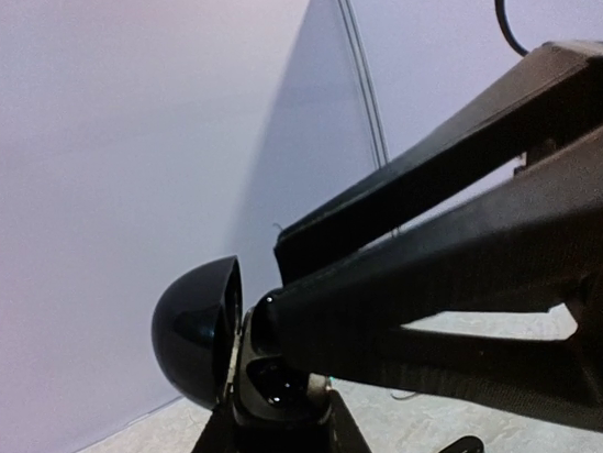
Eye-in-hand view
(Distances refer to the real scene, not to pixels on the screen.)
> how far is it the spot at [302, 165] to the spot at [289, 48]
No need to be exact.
28 cm.
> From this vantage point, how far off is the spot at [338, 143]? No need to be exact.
92 cm.
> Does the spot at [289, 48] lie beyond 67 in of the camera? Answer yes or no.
No.
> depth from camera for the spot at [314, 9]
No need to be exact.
85 cm.
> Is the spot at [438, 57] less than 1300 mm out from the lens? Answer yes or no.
Yes.
